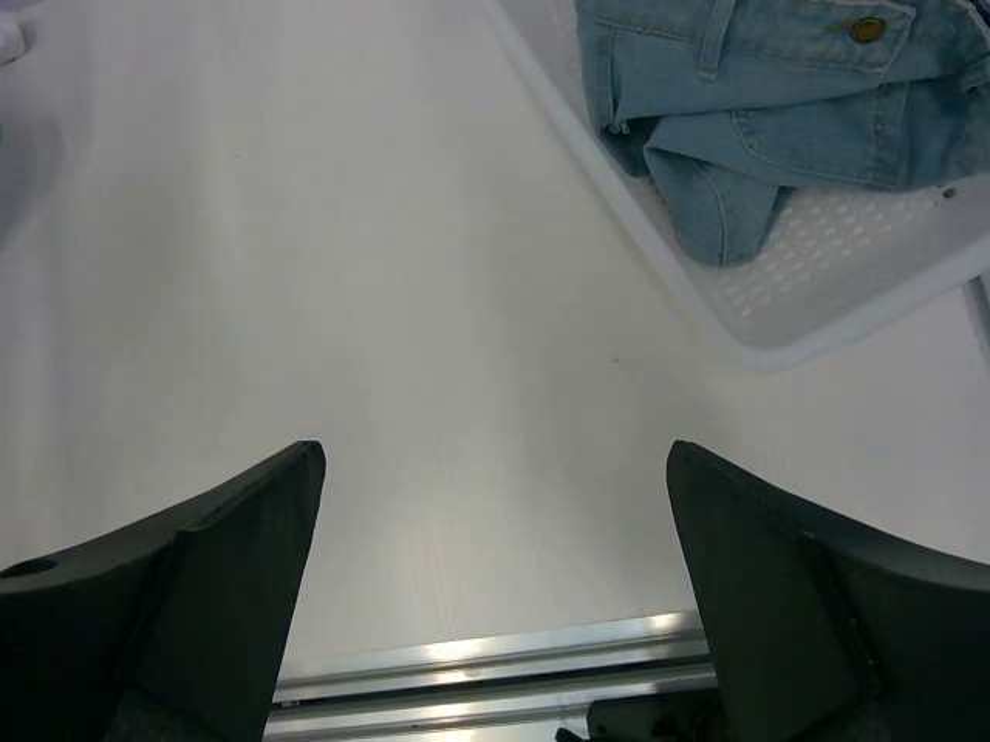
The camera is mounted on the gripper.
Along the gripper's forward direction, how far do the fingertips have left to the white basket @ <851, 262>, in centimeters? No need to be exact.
25 centimeters more.
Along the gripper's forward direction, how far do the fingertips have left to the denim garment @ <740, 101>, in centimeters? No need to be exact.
30 centimeters more.
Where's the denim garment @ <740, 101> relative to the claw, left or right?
Right, I think.
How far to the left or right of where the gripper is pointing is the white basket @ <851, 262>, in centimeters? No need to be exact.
Around 25 centimeters right.
